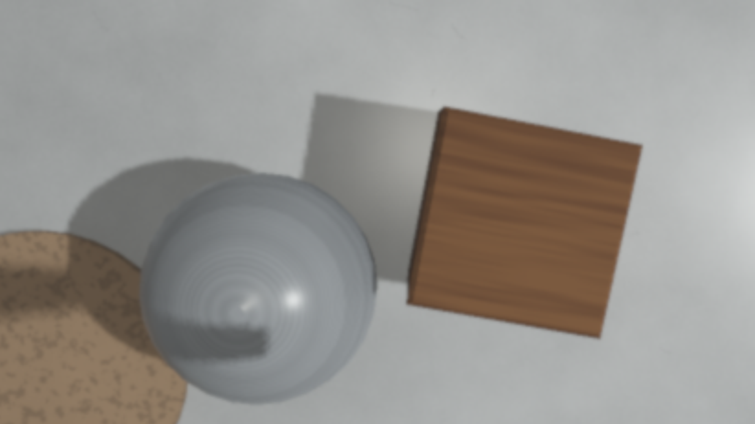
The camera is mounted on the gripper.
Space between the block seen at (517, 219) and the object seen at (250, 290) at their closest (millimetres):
8 mm
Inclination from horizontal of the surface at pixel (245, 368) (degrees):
27°
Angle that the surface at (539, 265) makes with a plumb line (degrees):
90°
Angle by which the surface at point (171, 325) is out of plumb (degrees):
55°
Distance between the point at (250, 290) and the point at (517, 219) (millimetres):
67 mm
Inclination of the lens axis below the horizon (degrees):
84°
